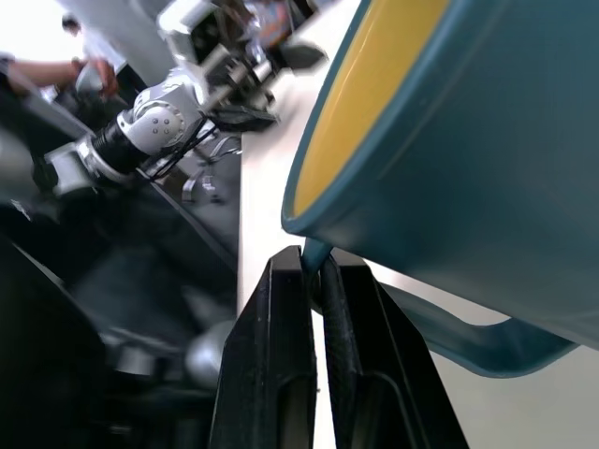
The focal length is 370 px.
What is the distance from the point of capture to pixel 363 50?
0.12 meters

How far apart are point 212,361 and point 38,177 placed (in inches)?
11.24

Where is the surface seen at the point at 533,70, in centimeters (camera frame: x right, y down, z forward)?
(3.3, -2.1, 5.0)

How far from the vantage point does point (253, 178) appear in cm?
41.0

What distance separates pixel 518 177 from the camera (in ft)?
0.20

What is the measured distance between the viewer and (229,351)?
65mm

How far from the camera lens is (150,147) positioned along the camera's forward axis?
0.41 meters

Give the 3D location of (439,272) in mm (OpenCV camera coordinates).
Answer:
(29, 10, 74)

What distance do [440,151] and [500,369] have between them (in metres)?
0.07

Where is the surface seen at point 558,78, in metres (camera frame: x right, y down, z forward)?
(0.036, -0.020, 0.050)

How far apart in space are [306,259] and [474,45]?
5.2cm

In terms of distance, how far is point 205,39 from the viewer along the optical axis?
1.036ft

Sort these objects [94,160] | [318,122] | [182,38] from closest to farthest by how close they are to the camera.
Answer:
[318,122], [182,38], [94,160]

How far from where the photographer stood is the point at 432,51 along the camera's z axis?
0.05 m

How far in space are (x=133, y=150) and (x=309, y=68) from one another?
0.21 m

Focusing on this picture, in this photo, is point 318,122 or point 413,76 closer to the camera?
point 413,76

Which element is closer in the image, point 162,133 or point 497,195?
point 497,195

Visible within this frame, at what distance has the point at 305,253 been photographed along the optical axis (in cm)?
8.5

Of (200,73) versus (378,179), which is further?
(200,73)

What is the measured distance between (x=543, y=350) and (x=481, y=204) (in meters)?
0.06

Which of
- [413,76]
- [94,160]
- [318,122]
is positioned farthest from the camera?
[94,160]

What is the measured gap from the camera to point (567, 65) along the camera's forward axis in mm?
49
